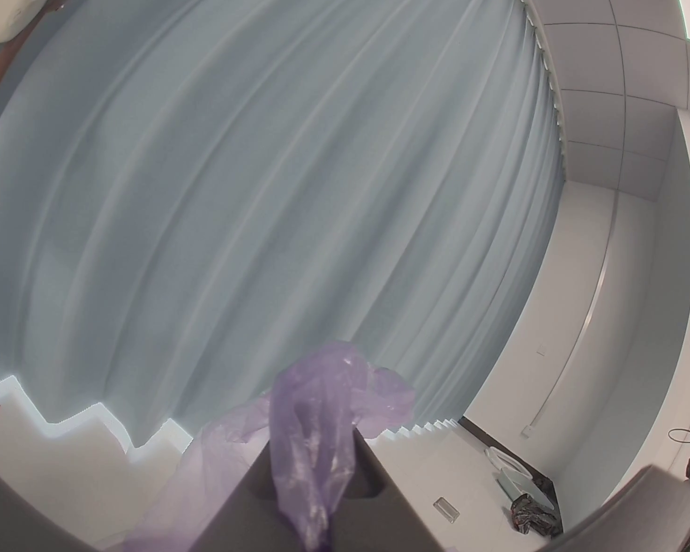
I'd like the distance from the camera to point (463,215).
0.827 m

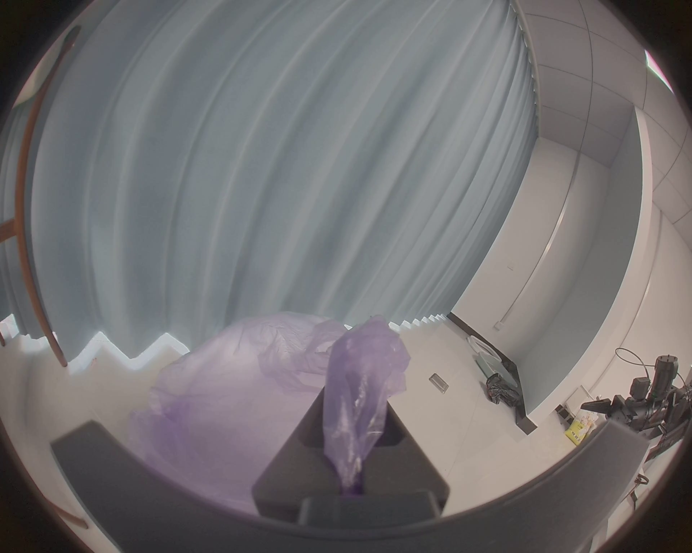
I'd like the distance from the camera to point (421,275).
1.035 m

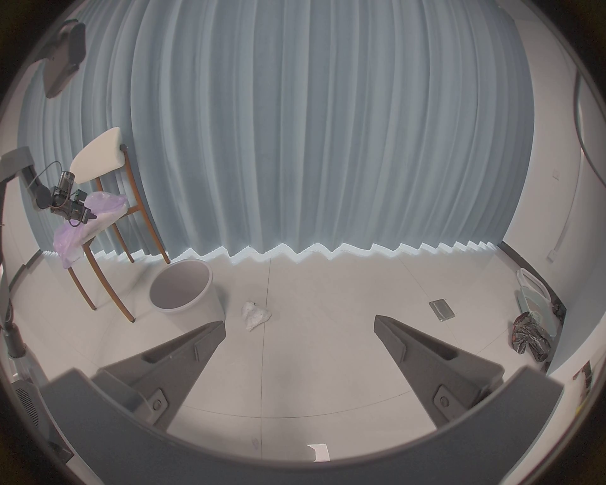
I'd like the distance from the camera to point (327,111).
0.553 m

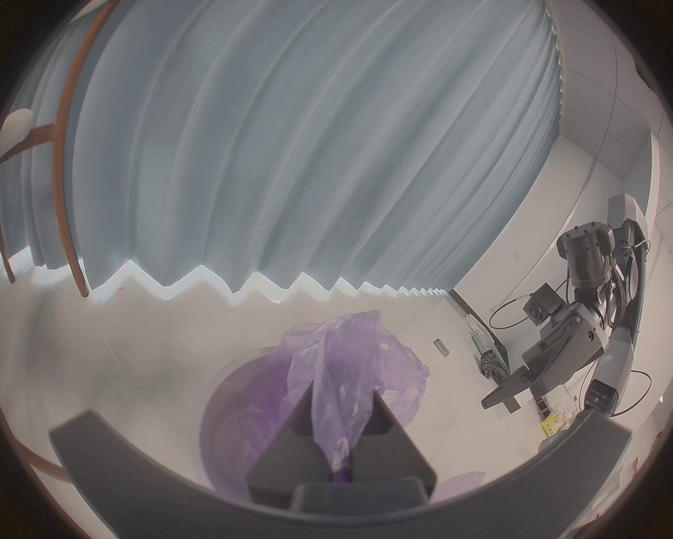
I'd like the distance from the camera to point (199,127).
0.222 m

